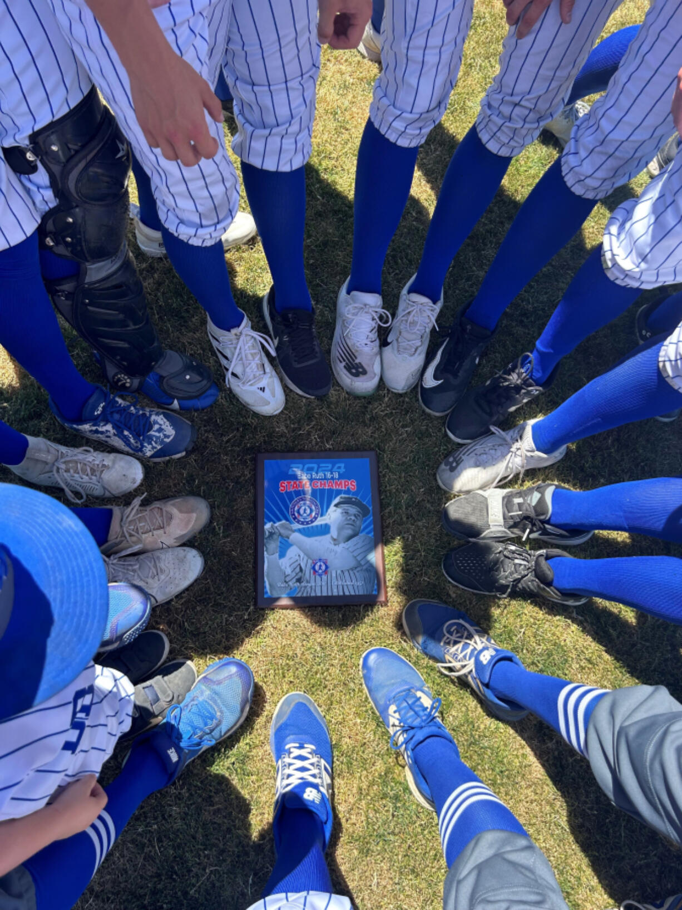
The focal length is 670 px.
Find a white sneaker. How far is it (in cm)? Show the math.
Position in the image: (78, 471)
Endpoints: (7, 465), (142, 480)
Span in pixels = √((142 − 7)² + (480 − 465)²) = 136 px
Physical span ≈ 24.0 cm
Depth = focal length × physical span / span in pixels = 670 × 24.0 / 136 = 118.2 cm
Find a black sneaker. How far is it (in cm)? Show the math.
Position in the image: (509, 516)
Endpoints: (444, 512), (593, 531)
Span in pixels = √((593 − 444)² + (531 − 512)²) = 150 px
Physical span ≈ 28.0 cm
Depth = focal length × physical span / span in pixels = 670 × 28.0 / 150 = 125.1 cm
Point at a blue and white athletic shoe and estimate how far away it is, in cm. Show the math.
Position in the image: (404, 710)
Endpoints: (380, 648), (435, 806)
Span in pixels = √((435 − 380)² + (806 − 648)²) = 167 px
Physical span ≈ 29.4 cm
Depth = focal length × physical span / span in pixels = 670 × 29.4 / 167 = 118.0 cm
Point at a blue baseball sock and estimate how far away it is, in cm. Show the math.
Position in the image: (458, 210)
Endpoints: (423, 294), (485, 147)
Span in pixels = √((485 − 423)² + (294 − 147)²) = 160 px
Physical span ≈ 27.0 cm
Depth = focal length × physical span / span in pixels = 670 × 27.0 / 160 = 113.1 cm
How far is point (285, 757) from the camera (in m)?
1.124
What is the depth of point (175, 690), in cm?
117.3
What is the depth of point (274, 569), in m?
1.243
